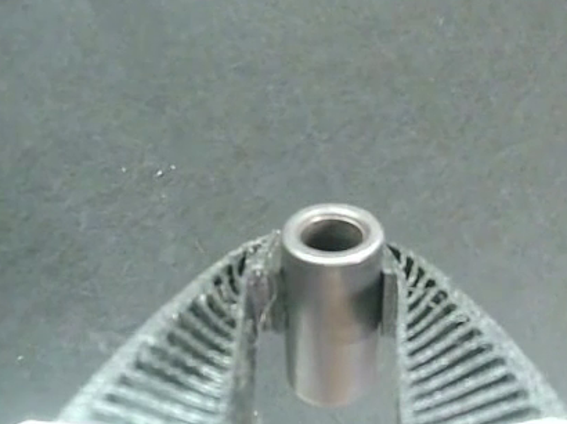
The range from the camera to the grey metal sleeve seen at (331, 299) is 12.0cm.
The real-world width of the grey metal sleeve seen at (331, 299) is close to 1.9cm.
